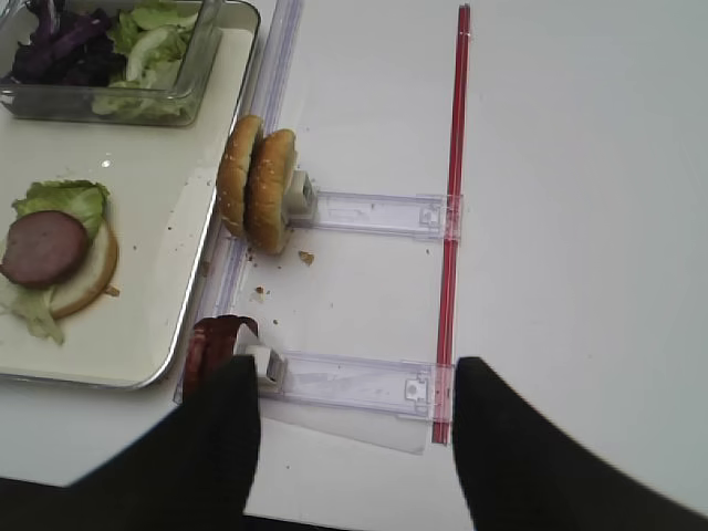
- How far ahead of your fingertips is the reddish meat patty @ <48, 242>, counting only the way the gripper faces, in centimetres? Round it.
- About 27 centimetres, forward only.
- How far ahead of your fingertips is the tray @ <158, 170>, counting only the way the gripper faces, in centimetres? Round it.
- About 35 centimetres, forward only.
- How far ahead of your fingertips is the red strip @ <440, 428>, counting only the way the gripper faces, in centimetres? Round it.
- About 19 centimetres, forward only.
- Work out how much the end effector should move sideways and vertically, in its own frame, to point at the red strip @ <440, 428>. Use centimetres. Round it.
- In the end effector's frame, pointing the fingers straight at the red strip @ <440, 428> calls for a shift of 6 centimetres to the right and 17 centimetres down.
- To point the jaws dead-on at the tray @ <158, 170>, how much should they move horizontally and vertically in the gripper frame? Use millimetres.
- To center the tray @ <158, 170> on the tool axis, the gripper moves 165 millimetres to the left and 34 millimetres down.
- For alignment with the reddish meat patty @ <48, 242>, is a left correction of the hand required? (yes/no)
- Yes
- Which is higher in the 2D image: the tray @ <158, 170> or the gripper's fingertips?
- The tray @ <158, 170> is higher in the 2D image.
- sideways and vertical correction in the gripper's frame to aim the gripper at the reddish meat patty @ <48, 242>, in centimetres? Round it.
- It's 22 centimetres to the left and 7 centimetres down.
